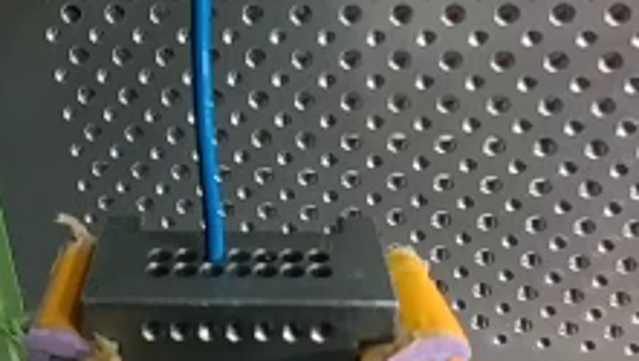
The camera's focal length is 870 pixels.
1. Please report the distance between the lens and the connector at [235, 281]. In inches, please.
4.0 in
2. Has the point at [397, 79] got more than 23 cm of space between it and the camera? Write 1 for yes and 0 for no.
1
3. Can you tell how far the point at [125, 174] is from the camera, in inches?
15.8 in
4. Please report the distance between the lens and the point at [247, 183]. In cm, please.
39.3 cm
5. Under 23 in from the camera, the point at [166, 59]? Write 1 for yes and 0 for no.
1
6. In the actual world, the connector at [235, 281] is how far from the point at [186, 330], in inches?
0.3 in
